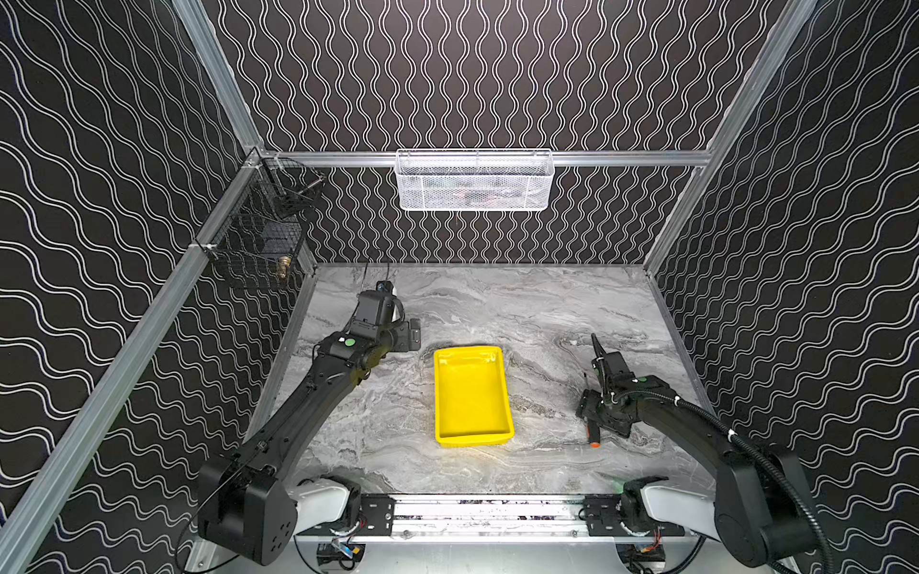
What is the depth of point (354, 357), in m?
0.55
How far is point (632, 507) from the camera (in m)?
0.66
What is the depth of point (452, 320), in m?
1.09
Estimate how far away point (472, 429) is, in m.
0.87
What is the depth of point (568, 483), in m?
0.81
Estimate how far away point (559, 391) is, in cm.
94.3
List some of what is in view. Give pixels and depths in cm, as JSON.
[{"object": "aluminium linear base rail", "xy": [415, 518], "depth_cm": 76.9}, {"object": "aluminium corner frame post", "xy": [683, 212], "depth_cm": 106.7}]
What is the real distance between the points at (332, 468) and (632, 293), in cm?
99.8
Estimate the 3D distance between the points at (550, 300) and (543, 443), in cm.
45.2
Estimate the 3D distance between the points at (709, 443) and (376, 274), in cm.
99.5
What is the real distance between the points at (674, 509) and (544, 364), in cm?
46.3
